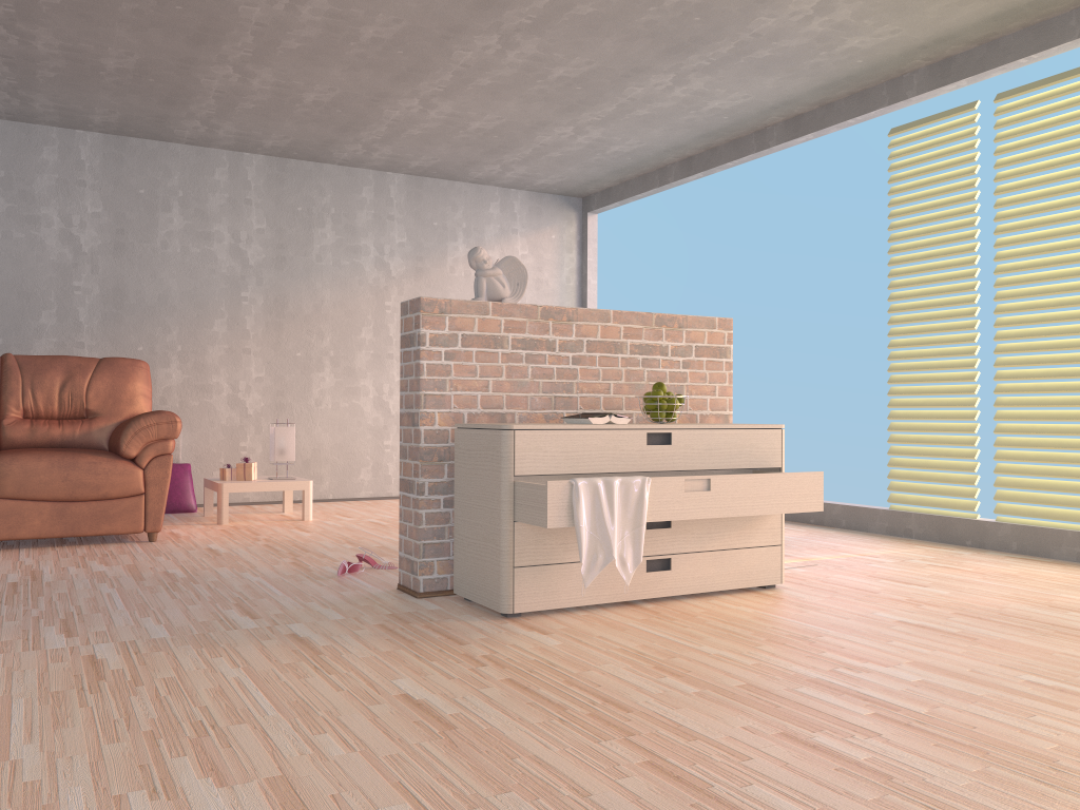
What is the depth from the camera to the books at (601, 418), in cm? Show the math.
Edges: (563, 418), (631, 418)
True size across the view ≈ 23.9 cm
Apparent size = 631 − 563 = 68 px
Focal length ≈ 940 px
Depth = focal length × true size / apparent size = 940 × 23.9 / 68 = 330.4 cm
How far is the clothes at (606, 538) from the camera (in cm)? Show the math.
Edges: (625, 476), (626, 586)
True size across the view ≈ 34.1 cm
Apparent size = √((626 − 625)² + (586 − 476)²) = 110 px
Depth = focal length × true size / apparent size = 940 × 34.1 / 110 = 291.4 cm
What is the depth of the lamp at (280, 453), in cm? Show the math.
Edges: (283, 422), (282, 478)
True size across the view ≈ 34.5 cm
Apparent size = √((283 − 282)² + (478 − 422)²) = 56 px
Depth = focal length × true size / apparent size = 940 × 34.5 / 56 = 579.1 cm
